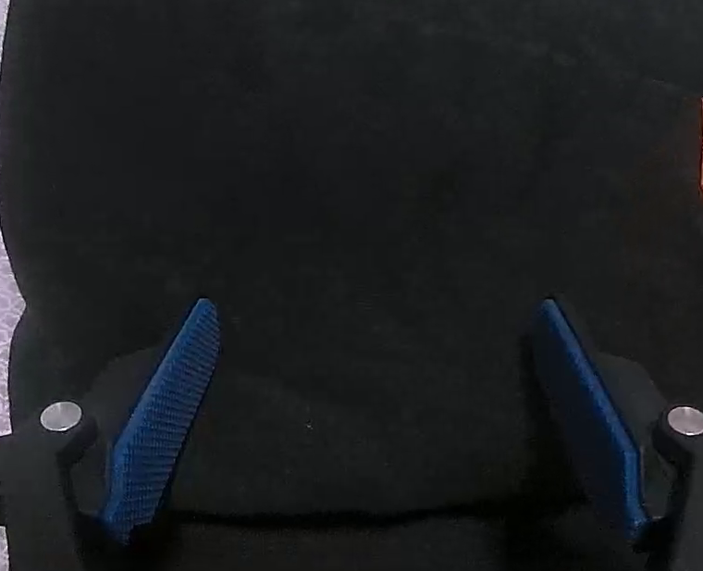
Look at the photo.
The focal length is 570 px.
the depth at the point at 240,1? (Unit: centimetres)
approx. 14.8 centimetres
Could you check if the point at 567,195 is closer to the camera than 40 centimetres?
yes
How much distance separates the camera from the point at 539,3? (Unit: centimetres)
approx. 18.7 centimetres
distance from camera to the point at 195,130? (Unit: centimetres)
approx. 13.3 centimetres
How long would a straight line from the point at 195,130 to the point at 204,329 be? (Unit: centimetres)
approx. 5.3 centimetres
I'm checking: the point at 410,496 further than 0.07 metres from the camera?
yes
